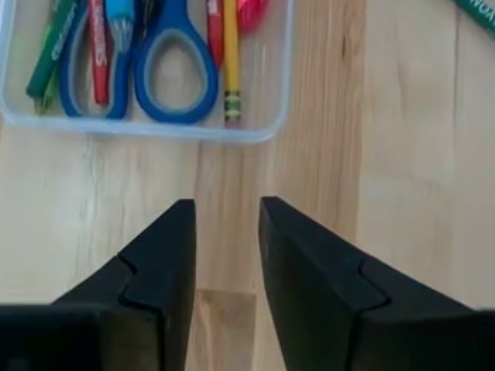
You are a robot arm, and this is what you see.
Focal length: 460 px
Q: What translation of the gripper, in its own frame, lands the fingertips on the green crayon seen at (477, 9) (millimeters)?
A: right 131 mm, then up 41 mm, then forward 133 mm
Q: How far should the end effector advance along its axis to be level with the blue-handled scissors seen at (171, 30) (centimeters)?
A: 12.5 cm
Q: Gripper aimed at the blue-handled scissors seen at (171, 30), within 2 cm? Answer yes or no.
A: no
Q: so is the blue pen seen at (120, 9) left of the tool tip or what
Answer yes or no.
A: yes
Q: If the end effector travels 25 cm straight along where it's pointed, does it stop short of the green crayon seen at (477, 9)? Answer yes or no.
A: no
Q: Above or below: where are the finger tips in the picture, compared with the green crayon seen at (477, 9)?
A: below
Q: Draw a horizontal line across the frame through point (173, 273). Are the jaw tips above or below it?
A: above
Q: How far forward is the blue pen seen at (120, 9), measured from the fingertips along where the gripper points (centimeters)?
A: 11.7 cm
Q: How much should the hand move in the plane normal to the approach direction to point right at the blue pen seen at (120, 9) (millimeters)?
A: left 41 mm, then up 41 mm
